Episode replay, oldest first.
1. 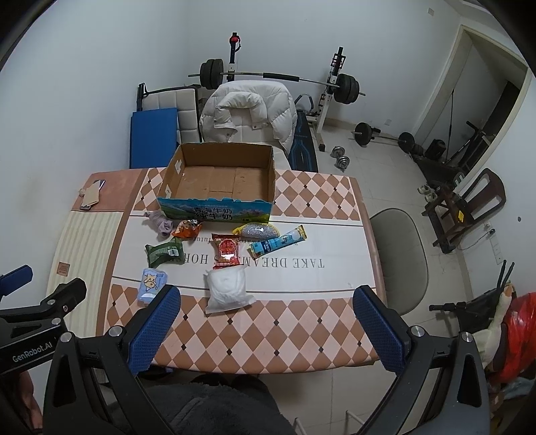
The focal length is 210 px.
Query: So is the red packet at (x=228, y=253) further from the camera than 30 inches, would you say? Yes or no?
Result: no
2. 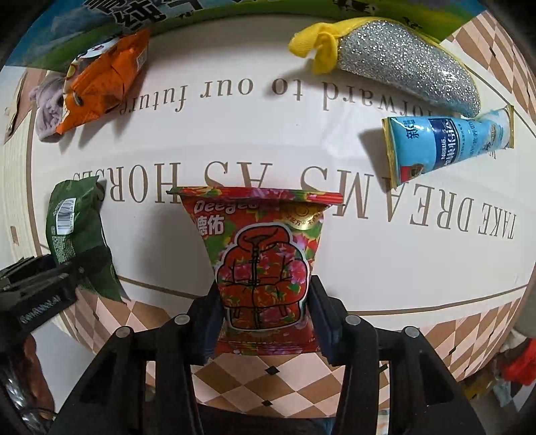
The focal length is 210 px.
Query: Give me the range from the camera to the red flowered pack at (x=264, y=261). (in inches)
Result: 3.4
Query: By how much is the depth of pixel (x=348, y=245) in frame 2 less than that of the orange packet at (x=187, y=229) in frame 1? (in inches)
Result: 17.1
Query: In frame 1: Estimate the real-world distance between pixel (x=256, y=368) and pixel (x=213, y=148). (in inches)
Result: 26.9
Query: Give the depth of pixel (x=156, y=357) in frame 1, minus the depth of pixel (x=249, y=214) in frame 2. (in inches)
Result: 12.5
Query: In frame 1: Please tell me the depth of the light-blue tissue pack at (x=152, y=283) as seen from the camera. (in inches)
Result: 18.6
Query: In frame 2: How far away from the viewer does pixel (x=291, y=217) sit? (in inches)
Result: 3.3
